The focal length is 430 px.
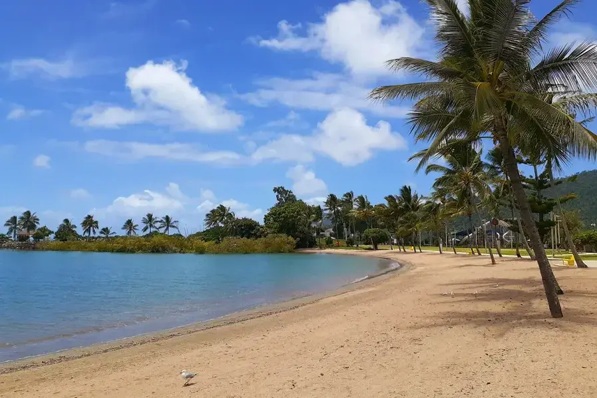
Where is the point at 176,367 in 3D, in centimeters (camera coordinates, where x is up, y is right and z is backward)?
(-291, -210, -739)

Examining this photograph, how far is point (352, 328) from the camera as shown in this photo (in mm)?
9609

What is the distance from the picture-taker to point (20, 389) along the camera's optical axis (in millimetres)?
6871

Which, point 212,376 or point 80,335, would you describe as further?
point 80,335

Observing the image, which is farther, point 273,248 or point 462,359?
point 273,248

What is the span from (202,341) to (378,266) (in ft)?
95.4

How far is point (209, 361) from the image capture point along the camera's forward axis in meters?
7.72

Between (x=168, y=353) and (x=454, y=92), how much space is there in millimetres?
8205

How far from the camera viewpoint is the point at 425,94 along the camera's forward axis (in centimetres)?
982

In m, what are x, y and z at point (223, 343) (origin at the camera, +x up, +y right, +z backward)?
(-3.18, -1.63, -9.41)

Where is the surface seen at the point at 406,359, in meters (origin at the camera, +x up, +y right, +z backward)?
(-2.36, 1.60, -6.32)

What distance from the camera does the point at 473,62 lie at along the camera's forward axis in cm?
938

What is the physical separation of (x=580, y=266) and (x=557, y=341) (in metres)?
15.3

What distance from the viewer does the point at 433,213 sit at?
1757 inches

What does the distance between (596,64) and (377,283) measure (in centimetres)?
1512

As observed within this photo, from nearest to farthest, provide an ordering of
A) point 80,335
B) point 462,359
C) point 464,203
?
1. point 462,359
2. point 80,335
3. point 464,203

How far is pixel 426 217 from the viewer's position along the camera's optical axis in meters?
48.6

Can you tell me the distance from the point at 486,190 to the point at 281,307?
1905cm

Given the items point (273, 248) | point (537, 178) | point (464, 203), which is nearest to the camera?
point (537, 178)

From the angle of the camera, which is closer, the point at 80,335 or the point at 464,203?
the point at 80,335

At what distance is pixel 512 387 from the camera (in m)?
4.77

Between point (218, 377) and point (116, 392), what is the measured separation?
147 cm

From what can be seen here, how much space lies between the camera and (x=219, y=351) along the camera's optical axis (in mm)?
8594
